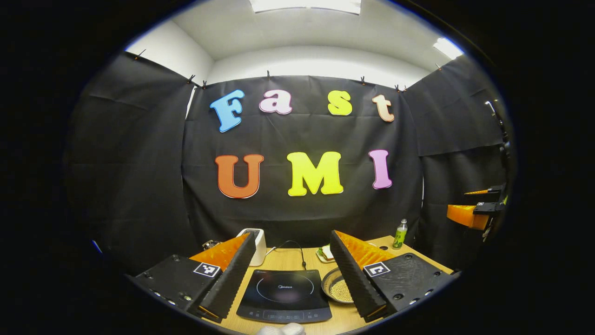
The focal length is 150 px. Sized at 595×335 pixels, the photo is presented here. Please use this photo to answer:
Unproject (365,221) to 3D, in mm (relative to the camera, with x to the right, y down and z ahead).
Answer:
(474, 399, 878)

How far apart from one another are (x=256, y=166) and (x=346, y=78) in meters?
1.09

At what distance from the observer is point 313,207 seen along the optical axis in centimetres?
87.5

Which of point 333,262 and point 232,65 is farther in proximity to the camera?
point 232,65

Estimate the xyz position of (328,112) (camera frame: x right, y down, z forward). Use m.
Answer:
(0.224, -0.445, 0.942)

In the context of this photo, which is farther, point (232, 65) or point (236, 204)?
point (232, 65)

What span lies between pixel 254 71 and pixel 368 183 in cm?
137.3

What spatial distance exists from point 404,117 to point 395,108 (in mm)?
119

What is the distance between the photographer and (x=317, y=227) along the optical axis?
2.811 ft

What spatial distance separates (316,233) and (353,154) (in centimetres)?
63.0

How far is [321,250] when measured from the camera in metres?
0.69

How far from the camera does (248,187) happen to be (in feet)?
2.83

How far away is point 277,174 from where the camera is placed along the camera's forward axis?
0.89m

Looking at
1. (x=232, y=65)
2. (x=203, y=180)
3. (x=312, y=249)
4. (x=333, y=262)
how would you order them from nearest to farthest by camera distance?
(x=333, y=262), (x=312, y=249), (x=203, y=180), (x=232, y=65)

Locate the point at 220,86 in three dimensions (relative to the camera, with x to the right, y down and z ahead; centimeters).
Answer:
(-62.3, -77.0, 91.8)

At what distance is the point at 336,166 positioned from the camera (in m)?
0.91

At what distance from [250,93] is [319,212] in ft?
3.46

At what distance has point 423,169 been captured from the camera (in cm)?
91.3

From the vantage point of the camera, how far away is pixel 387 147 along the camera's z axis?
92.7cm

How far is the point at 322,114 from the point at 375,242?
1011 millimetres

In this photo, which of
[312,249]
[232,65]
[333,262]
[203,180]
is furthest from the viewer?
[232,65]

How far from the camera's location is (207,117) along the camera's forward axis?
889 millimetres

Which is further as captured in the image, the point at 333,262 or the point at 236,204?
the point at 236,204
